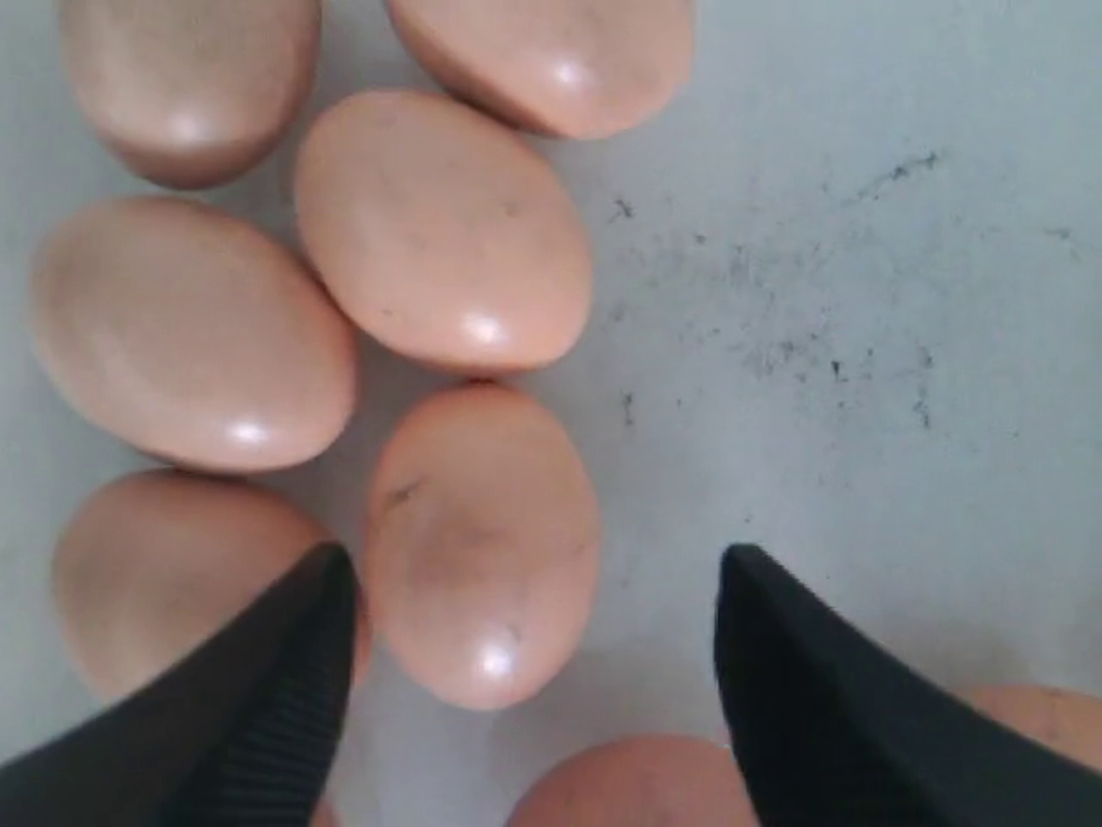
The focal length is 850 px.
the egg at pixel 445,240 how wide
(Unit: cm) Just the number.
5.5
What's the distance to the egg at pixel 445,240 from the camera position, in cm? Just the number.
13.5
